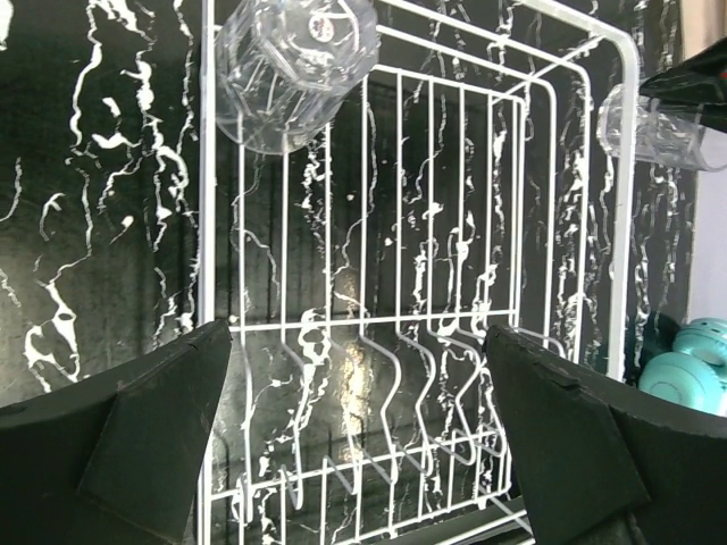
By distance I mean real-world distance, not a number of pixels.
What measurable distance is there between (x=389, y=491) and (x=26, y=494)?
14.16 inches

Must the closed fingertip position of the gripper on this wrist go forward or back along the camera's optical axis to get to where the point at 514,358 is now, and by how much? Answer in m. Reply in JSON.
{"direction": "back", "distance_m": 0.026}

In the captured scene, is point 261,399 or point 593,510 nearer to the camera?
point 593,510

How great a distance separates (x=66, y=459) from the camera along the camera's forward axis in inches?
2.60

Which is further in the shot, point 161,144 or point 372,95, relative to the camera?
point 372,95

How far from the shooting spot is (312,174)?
1.071 ft

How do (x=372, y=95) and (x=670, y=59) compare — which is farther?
(x=670, y=59)

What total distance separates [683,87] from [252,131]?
302 millimetres

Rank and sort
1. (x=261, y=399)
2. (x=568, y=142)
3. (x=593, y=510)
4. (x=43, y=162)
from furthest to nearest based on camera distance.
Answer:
1. (x=568, y=142)
2. (x=261, y=399)
3. (x=43, y=162)
4. (x=593, y=510)

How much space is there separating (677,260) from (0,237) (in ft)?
2.34

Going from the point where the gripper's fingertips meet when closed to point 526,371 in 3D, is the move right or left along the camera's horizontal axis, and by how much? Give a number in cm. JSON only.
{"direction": "right", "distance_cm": 4.4}

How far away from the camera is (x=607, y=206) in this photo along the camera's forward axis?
50.8 cm

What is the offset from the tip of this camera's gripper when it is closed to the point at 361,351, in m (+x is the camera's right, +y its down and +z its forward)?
(-0.001, 0.041, 0.207)

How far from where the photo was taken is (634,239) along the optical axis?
53.9 centimetres

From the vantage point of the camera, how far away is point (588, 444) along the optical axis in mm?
83

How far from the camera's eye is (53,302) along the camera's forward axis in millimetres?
252

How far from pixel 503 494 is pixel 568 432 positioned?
1.363 ft

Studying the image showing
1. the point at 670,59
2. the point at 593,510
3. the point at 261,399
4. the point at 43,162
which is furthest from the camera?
the point at 670,59

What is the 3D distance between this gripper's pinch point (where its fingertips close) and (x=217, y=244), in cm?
18.0

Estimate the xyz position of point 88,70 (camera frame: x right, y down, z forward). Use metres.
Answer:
(-0.161, -0.119, 0.254)

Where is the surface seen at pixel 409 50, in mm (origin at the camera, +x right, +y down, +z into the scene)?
(36, -186, 362)

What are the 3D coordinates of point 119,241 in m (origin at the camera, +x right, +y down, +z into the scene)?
(-0.149, -0.021, 0.267)

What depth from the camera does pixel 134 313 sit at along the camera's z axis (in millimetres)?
273

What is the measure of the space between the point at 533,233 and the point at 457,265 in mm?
105

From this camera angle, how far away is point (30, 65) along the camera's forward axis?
0.24m

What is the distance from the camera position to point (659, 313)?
576 millimetres

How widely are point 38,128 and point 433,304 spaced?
30.2 centimetres
